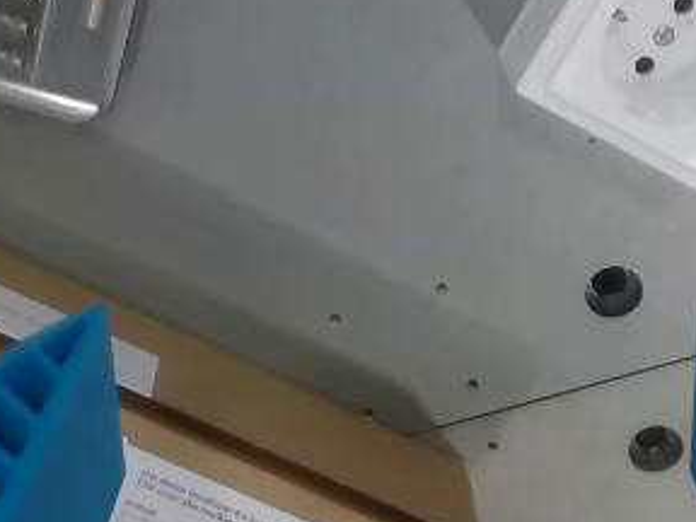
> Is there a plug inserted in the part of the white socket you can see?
No, nothing is plugged in.
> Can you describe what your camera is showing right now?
I'm looking at a grey surface with several holes and a thin seam running across it. A white power socket is at the upper right, and part of a shiny metal object is at the upper left. Brown cardboard with white labels fills the lower left, next to a blue ribbed gripper finger.
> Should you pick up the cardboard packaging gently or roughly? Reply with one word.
Gently
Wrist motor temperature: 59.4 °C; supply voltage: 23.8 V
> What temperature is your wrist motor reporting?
It reads 59.4 °C.
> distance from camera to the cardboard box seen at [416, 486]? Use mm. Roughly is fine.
454
